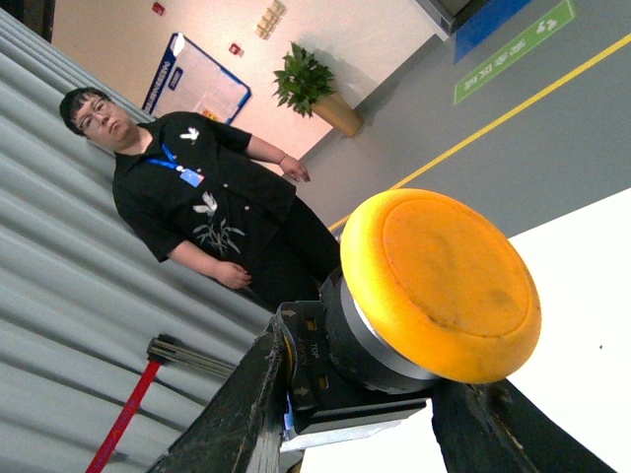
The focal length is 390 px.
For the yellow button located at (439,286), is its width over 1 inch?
Yes

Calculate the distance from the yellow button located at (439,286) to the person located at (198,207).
Roughly 1.27 meters

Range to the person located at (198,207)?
Roughly 1.26 meters

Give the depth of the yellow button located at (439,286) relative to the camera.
Roughly 0.07 meters

